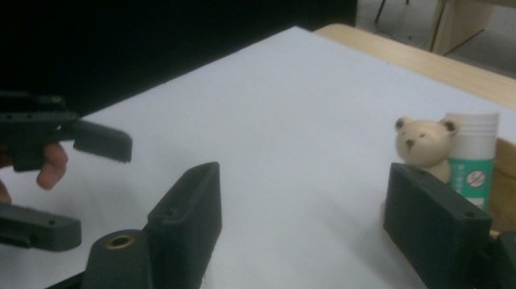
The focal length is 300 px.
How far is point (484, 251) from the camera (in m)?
0.068
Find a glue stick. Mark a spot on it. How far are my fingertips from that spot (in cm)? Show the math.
Where the fingertips would meet: pixel (299, 180), depth: about 11.2 cm
Glue stick: pixel (471, 155), depth: about 15.9 cm
Ahead = object depth - fingertip depth = 15.9 - 11.2 = 4.7 cm
Right of the fingertips: about 9.7 cm
Down from the fingertips: about -1.1 cm
Straight-line distance = sqrt(ahead^2 + right^2 + down^2) = sqrt(4.7^2 + 9.7^2 + (-1.1)^2) = 10.8 cm
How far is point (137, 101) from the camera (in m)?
0.403
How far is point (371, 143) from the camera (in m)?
0.296
